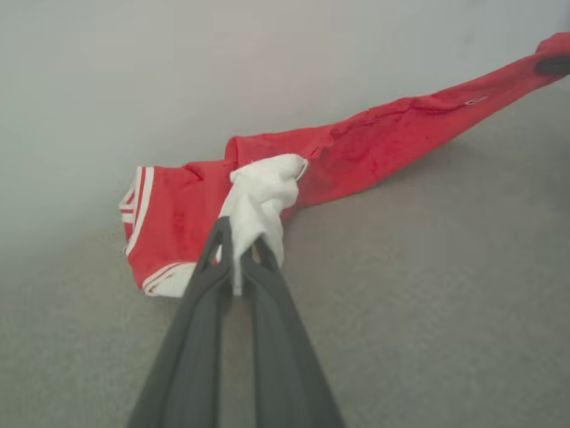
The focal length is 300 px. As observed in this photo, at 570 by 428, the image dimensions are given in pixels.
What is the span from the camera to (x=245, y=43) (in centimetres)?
39.5

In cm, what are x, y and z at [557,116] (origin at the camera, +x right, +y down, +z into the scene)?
(39.5, -14.2, 45.4)

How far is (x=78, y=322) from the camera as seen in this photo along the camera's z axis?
0.706ft

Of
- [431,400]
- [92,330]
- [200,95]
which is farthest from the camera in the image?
[200,95]

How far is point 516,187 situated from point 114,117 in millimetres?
482

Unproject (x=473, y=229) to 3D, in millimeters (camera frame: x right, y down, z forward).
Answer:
(165, 14, 279)

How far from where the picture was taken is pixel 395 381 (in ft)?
0.62

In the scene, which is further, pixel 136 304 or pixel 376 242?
pixel 376 242

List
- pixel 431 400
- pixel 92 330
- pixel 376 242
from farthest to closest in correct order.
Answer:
pixel 376 242 → pixel 92 330 → pixel 431 400

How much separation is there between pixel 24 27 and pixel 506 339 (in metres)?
0.52

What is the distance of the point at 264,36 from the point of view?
0.40 meters

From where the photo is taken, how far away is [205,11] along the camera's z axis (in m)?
0.35

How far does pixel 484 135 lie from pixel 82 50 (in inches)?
20.53

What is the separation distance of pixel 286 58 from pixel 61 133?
332mm

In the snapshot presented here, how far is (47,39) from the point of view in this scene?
29.6cm

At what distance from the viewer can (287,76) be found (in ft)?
1.48

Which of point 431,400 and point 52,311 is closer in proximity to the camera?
point 431,400

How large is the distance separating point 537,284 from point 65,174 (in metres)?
0.54

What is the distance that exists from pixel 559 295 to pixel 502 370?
0.08 meters

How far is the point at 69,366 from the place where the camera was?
0.19m

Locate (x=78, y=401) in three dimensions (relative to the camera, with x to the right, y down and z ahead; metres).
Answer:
(-0.130, 0.119, 0.174)

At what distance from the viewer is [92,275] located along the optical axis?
251mm

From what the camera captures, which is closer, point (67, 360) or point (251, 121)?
point (67, 360)
